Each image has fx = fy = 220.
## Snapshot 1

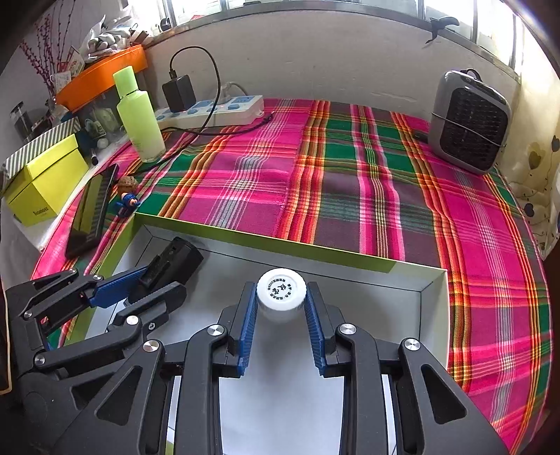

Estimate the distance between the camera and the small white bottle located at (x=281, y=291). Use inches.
approximately 4.3 in
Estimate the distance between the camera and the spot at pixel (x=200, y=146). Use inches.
approximately 10.6 in
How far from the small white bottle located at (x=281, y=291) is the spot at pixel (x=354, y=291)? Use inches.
approximately 2.3 in
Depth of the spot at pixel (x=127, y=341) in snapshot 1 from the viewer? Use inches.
approximately 2.9 in
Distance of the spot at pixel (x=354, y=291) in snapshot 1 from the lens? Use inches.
approximately 5.4 in
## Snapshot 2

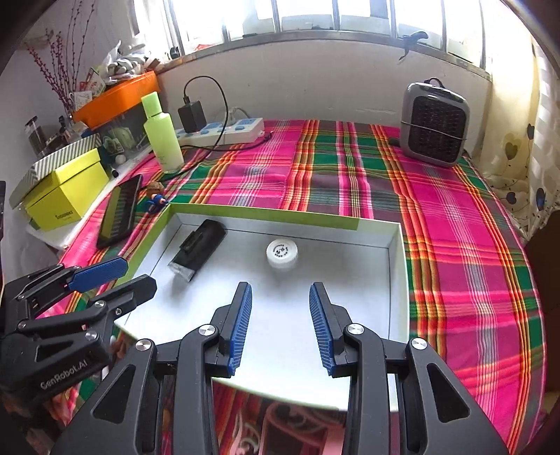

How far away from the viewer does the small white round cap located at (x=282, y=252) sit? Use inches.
approximately 7.1 in
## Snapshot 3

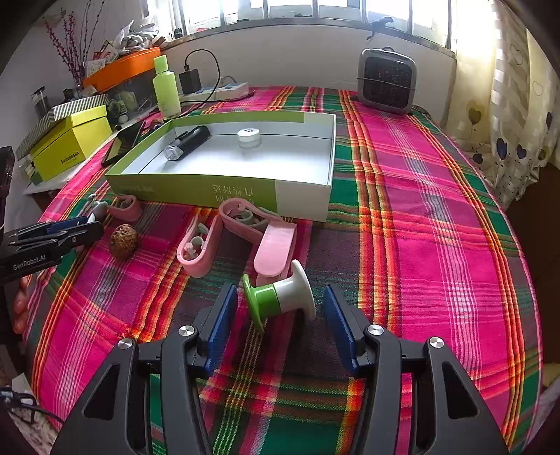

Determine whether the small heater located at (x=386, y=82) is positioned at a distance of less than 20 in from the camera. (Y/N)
Y
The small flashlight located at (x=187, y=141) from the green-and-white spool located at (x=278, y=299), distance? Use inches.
approximately 9.2 in
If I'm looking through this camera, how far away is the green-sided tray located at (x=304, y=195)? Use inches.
approximately 5.7 in
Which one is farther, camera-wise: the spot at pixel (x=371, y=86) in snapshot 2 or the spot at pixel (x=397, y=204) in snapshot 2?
the spot at pixel (x=371, y=86) in snapshot 2
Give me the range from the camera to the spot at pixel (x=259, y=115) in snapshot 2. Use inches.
approximately 20.1 in
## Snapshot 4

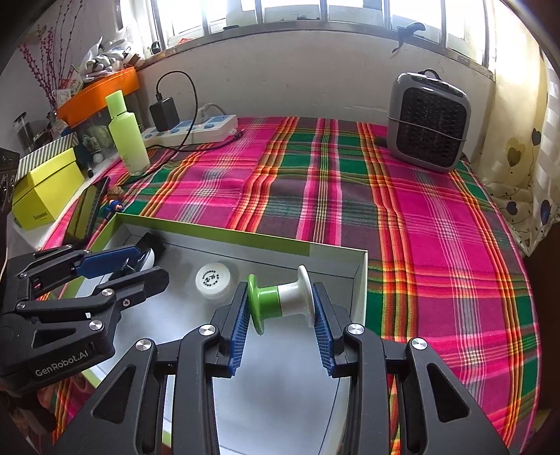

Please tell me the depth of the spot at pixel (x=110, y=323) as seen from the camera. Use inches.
approximately 2.9 in
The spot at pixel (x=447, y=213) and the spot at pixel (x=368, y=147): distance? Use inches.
approximately 6.2 in
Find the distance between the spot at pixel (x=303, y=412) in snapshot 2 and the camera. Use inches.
approximately 4.0 in
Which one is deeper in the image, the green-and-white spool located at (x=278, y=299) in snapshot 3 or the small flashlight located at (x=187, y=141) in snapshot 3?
the small flashlight
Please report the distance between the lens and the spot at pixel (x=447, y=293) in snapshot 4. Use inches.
approximately 5.2 in
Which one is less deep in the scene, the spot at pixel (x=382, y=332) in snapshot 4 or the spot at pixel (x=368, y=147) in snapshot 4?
the spot at pixel (x=382, y=332) in snapshot 4
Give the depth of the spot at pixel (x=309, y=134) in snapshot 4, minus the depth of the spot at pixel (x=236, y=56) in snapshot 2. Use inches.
-2.8 in
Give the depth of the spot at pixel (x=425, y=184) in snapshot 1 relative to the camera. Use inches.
approximately 7.6 in
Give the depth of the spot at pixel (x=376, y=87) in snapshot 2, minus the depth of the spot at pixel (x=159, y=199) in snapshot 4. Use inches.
5.7 in
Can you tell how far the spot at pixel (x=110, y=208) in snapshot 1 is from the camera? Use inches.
approximately 8.6 in
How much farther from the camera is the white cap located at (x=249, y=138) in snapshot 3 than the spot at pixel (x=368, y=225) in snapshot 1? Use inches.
2.3 in
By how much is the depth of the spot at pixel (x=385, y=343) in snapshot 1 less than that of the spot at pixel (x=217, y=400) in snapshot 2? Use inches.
2.0 in
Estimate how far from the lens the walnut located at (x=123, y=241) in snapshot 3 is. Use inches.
approximately 5.5 in
